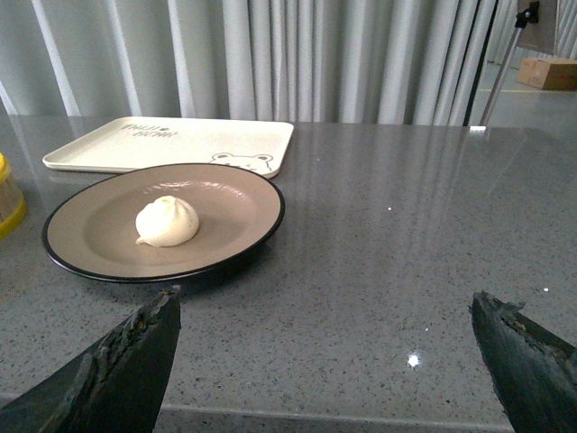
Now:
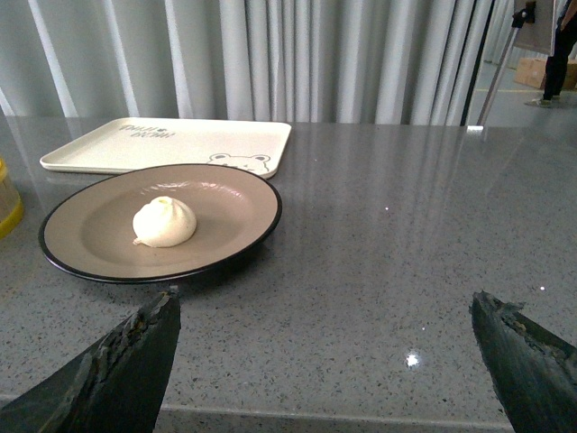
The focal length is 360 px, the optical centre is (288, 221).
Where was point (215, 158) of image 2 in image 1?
[217, 157]
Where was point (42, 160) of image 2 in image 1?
[45, 159]
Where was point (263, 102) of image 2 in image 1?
[266, 101]
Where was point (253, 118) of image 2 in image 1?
[256, 118]
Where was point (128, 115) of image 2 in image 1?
[130, 114]
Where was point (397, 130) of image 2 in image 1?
[399, 130]
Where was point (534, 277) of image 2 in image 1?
[537, 278]
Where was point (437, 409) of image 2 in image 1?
[441, 411]
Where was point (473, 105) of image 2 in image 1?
[476, 105]
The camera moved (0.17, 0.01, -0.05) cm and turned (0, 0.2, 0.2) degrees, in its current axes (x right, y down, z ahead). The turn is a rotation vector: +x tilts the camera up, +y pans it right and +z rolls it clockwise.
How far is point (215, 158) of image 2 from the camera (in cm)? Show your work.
Match in image 1: (217, 157)
Lens distortion: small
Corrected for the turn = (217, 157) rotated by (0, -0.2, -0.2) degrees = (215, 157)
Shift in y = 157 - 158 = -1 px, too small to triangulate
Depth ≈ 60.0 cm
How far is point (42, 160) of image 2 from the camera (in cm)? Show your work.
Match in image 1: (45, 159)
Lens distortion: small
Corrected for the turn = (45, 159) rotated by (0, -0.2, -0.2) degrees = (43, 160)
Shift in x = 43 - 42 = 1 px, too small to triangulate
Depth ≈ 56.0 cm
